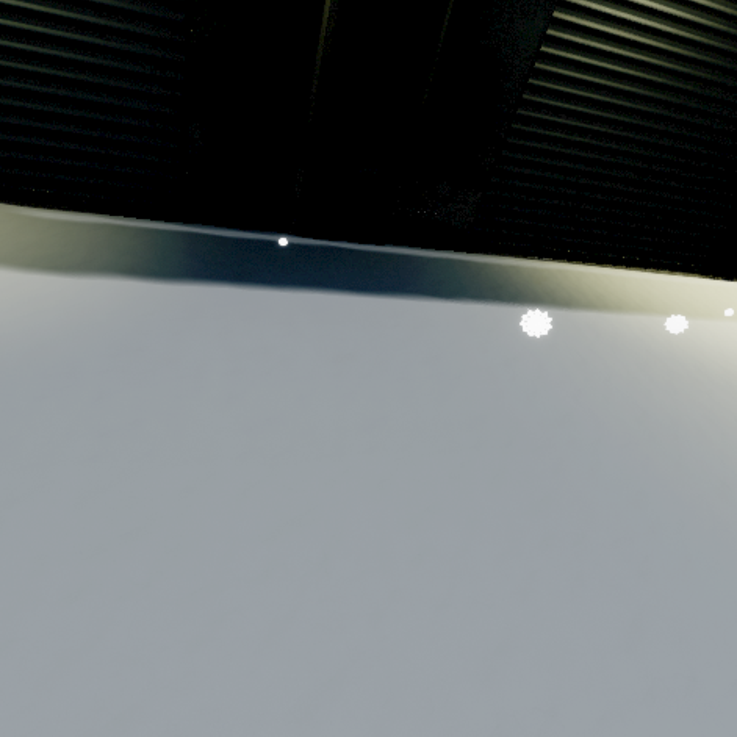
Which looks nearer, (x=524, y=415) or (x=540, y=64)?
(x=524, y=415)

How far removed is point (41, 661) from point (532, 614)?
1713 mm

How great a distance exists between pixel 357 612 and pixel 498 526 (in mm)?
846

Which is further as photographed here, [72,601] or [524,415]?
[524,415]

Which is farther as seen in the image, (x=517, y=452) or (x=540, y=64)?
(x=540, y=64)

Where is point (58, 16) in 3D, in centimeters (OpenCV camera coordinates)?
(-240, -271, 380)

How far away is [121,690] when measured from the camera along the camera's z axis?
137cm

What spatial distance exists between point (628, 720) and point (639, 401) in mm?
2403

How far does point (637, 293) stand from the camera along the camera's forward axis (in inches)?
231

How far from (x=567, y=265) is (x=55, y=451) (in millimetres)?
5721

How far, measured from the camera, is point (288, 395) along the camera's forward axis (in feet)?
8.96

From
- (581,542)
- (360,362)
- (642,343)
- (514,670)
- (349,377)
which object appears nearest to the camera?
(514,670)

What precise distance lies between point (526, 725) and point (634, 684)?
50 centimetres

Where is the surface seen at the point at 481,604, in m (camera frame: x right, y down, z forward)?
(0.43, 0.92, 1.94)

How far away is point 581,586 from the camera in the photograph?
2152 millimetres

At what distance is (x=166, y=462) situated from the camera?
83.0 inches

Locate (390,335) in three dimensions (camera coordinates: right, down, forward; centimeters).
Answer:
(14, -23, 362)

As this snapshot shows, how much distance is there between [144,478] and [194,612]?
65cm

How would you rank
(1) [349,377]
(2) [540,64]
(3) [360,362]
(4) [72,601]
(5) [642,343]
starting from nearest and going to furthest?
(4) [72,601] → (1) [349,377] → (3) [360,362] → (5) [642,343] → (2) [540,64]

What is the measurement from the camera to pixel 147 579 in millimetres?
1661

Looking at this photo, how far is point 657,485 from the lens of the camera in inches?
114

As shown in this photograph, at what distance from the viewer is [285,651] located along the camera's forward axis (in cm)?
160

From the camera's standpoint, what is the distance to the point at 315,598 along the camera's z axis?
1.77 m
